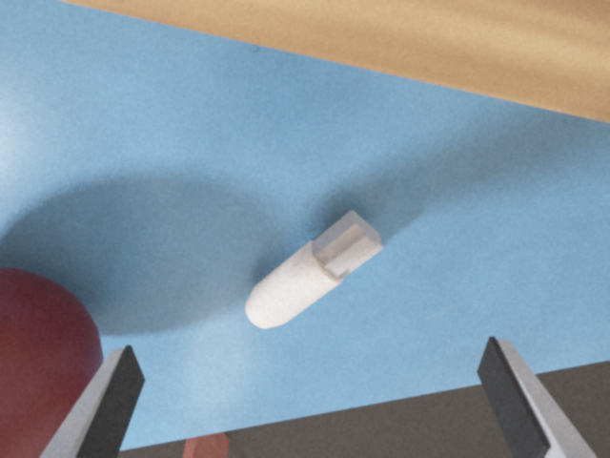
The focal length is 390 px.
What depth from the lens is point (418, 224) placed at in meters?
0.11

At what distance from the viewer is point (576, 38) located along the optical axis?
63 mm

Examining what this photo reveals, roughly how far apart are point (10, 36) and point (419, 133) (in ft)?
0.30

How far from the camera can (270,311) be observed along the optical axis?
0.372 feet

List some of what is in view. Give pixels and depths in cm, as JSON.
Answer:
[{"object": "plug", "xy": [313, 271], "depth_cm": 10.6}]

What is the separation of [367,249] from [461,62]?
0.05 metres

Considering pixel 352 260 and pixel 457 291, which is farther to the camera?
pixel 457 291

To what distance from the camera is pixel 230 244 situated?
116 millimetres

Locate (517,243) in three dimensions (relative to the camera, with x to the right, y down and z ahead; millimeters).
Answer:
(64, 4, 119)

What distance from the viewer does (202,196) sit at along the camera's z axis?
0.11 m

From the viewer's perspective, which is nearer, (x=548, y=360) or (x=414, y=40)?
(x=414, y=40)

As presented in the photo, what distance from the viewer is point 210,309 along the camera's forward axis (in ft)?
0.43

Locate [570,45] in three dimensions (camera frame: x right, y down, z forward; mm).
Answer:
(43, -30, 64)

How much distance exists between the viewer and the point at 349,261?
10.5 cm

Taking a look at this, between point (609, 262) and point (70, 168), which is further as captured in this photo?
point (609, 262)

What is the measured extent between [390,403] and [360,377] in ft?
4.15

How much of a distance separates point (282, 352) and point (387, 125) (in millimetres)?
91

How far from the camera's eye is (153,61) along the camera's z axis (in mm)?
86
